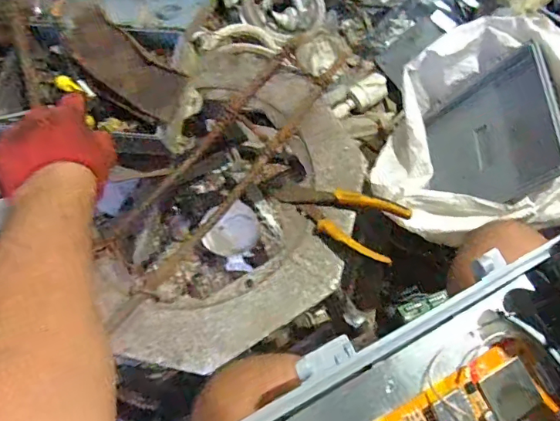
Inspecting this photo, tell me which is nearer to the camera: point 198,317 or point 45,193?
point 45,193

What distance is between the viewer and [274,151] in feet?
1.920

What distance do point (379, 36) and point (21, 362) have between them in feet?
3.055

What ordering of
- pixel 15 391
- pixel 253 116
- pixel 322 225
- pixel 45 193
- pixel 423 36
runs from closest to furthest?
pixel 15 391, pixel 45 193, pixel 322 225, pixel 253 116, pixel 423 36

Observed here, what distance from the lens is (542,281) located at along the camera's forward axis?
0.973ft

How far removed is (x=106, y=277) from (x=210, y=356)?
6.17 inches

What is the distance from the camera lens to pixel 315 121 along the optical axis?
0.580 meters

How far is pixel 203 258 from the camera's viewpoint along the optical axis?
92.8 centimetres

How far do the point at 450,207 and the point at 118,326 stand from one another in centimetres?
41.4

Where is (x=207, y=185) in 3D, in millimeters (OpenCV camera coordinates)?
(-142, -58, 981)

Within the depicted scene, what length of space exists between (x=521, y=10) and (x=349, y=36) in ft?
1.260

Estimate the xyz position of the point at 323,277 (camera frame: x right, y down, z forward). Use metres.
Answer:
(0.054, 0.075, 0.520)

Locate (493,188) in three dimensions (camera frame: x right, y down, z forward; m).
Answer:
(0.325, -0.033, 0.636)

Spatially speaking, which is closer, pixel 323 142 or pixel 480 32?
pixel 323 142

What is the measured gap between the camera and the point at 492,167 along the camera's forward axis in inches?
25.09

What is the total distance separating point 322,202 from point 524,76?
35.2 centimetres

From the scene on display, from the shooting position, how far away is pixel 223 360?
513 mm

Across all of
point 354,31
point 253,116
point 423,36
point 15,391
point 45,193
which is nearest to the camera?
point 15,391

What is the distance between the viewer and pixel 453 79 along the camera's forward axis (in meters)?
0.684

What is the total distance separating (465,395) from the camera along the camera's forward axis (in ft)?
0.961

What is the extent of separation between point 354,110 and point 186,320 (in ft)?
1.904

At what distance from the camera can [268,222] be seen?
91.8 cm

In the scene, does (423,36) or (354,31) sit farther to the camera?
(354,31)
